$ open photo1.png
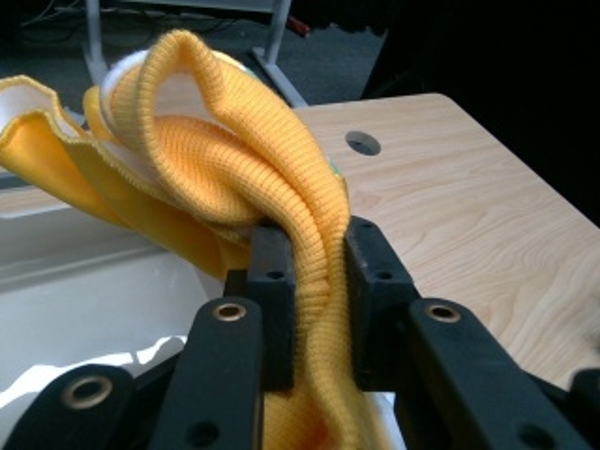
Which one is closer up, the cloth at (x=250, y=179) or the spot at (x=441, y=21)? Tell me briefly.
Closer: the cloth at (x=250, y=179)

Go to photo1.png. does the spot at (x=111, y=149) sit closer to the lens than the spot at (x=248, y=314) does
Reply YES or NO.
NO

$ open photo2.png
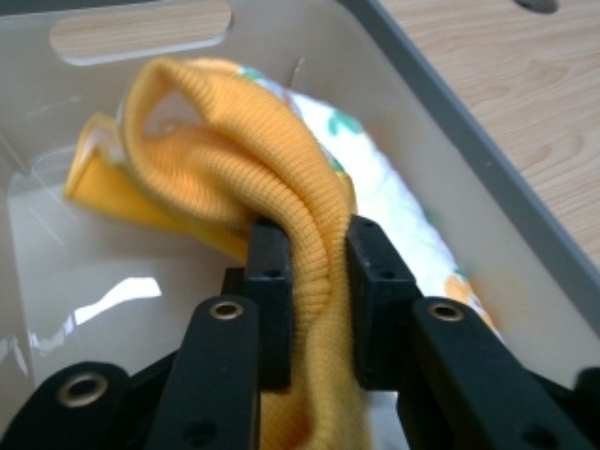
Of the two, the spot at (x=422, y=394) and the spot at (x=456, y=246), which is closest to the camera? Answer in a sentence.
The spot at (x=422, y=394) is closer to the camera.

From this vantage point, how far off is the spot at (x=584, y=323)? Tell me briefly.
Maybe 137 mm.

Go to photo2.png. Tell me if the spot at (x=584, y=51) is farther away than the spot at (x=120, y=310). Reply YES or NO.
YES

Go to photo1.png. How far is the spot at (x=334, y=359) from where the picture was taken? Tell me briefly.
86 mm.

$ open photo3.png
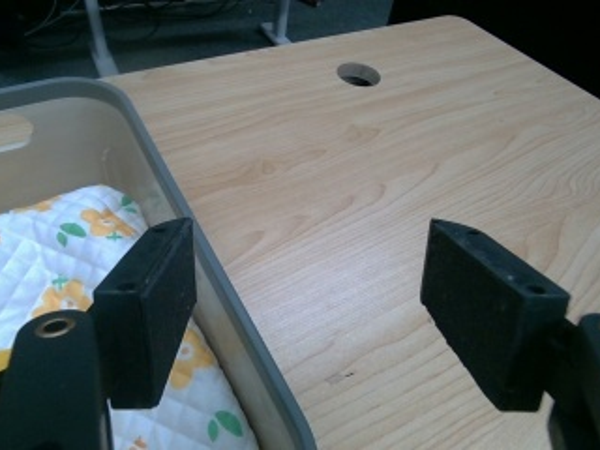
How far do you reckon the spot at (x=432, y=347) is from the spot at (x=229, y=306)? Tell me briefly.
154 mm

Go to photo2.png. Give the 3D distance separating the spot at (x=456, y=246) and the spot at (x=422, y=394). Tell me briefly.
About 118 mm apart.

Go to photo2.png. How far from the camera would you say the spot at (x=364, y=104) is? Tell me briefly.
206 mm from the camera.

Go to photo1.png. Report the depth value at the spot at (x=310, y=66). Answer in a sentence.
Its depth is about 2100 mm.

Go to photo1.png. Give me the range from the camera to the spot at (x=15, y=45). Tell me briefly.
Maybe 1506 mm.

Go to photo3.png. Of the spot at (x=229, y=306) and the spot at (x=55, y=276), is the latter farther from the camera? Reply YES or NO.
YES

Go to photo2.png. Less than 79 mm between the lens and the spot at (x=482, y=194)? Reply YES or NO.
NO

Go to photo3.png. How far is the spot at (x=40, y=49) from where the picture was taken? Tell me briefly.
Approximately 1554 mm.

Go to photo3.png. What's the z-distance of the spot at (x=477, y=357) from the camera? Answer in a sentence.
It's roughly 83 mm from the lens.

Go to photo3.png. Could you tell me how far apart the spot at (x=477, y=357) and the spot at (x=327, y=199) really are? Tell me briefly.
About 249 mm, straight-line.

